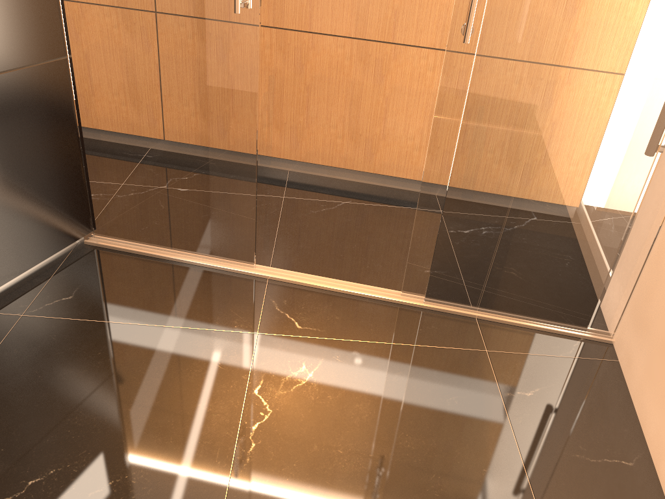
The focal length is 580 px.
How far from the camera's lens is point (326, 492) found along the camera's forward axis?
1.84 meters

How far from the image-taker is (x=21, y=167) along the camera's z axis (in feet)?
8.03

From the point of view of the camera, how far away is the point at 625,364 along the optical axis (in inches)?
96.8

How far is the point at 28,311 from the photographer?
8.11 feet

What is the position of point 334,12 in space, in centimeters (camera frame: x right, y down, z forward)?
(1, -138, 336)

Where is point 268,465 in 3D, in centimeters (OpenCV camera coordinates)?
(-21, 72, 191)

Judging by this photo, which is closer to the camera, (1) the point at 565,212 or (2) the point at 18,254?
(1) the point at 565,212

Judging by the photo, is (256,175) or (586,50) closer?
(586,50)

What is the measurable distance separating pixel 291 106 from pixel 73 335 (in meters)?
2.00

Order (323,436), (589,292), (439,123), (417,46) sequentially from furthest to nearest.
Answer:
(417,46)
(589,292)
(439,123)
(323,436)

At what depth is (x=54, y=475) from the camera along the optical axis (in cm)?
181

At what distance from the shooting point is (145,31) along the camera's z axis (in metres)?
2.39

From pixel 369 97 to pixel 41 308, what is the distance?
2184 mm

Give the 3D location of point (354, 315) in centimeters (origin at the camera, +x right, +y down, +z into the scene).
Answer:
(10, 30, 265)

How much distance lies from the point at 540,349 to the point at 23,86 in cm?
246

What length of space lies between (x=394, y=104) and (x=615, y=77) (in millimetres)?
1620

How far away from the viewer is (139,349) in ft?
7.66

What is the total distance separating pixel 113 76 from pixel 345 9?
4.80 feet

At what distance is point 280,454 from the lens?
1955mm

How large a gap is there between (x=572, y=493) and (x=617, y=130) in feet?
4.33

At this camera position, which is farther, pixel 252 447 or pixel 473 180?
pixel 473 180

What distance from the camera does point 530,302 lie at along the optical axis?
2625 millimetres

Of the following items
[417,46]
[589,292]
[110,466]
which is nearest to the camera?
[110,466]
